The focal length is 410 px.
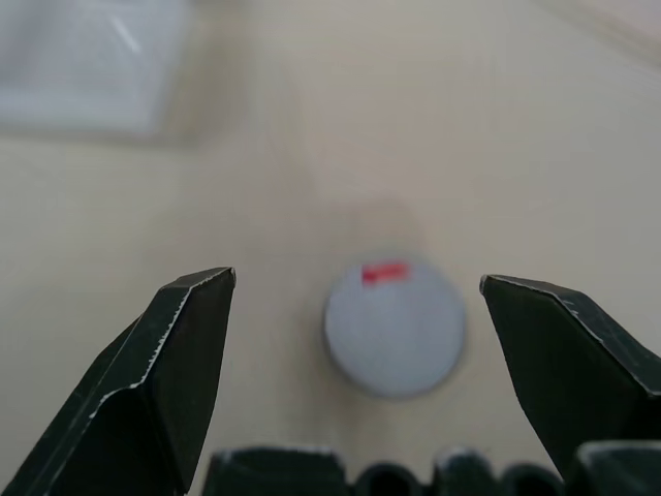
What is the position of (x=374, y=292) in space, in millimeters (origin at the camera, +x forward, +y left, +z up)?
(135, -16, -15)

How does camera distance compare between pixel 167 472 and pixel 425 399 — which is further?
pixel 425 399

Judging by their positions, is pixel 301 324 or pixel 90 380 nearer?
pixel 90 380

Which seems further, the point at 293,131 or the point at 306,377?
the point at 293,131

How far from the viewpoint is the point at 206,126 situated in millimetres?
164

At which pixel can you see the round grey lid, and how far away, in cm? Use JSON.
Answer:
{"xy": [395, 329], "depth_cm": 12.9}

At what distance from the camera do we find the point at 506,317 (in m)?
0.091

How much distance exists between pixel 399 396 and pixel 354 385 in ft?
0.044

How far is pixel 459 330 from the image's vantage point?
0.431 ft

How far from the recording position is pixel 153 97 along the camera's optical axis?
16.9 centimetres

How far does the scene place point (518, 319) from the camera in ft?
0.280

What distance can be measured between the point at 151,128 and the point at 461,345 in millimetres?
140

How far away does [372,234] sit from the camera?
0.146 m

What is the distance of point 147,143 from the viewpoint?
6.25 inches

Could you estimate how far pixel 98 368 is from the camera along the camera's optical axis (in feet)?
0.198

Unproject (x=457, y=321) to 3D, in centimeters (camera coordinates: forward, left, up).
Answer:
(13.2, -4.2, -2.4)

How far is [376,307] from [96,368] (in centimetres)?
8.8

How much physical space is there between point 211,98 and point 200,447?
0.463 feet
